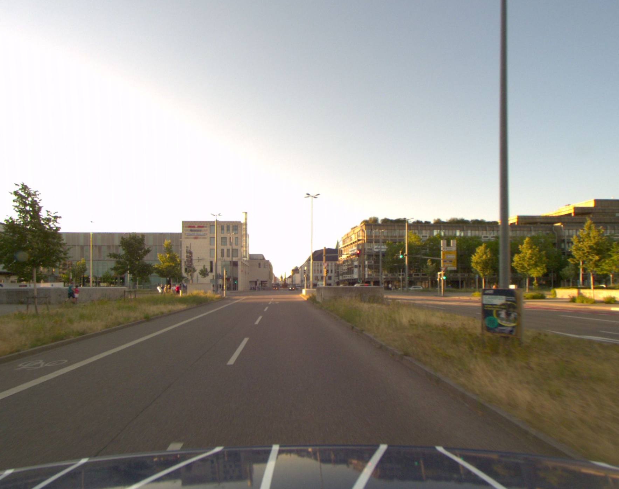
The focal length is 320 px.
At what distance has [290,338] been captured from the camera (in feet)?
30.0

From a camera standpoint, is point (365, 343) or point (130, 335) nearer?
point (365, 343)

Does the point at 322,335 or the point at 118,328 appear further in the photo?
the point at 118,328

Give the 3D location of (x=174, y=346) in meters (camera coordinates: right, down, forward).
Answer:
(-3.76, 2.81, 8.15)

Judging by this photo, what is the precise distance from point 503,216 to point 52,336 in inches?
462

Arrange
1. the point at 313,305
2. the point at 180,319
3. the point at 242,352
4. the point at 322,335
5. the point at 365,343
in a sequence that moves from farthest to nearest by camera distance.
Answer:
the point at 313,305
the point at 180,319
the point at 322,335
the point at 365,343
the point at 242,352

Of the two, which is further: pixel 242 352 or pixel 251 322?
pixel 251 322

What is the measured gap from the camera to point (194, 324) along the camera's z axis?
12.5 metres

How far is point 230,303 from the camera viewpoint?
25256mm

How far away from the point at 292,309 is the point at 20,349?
43.2 feet

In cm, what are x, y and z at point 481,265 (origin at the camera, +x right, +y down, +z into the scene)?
(2137, 295, 4271)

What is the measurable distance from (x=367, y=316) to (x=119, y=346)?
26.9ft

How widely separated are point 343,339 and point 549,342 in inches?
185

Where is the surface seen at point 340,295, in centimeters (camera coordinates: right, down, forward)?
(179, 315, 1942)

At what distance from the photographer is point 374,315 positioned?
11.0m

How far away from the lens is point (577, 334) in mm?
10237

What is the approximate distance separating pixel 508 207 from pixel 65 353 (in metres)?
10.6

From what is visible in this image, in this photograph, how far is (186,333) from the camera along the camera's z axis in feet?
33.6

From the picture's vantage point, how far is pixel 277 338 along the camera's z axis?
911cm

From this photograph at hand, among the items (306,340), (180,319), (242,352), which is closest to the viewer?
(242,352)

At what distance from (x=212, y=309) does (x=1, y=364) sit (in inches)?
550

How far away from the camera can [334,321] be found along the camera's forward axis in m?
12.8

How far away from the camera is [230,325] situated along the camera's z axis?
1217 centimetres
